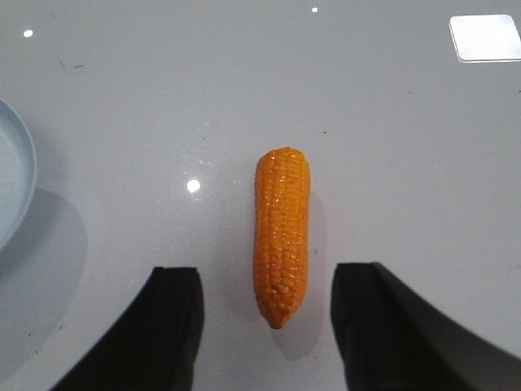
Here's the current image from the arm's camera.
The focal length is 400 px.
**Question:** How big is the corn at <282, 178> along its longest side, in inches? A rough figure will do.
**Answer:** 5 in

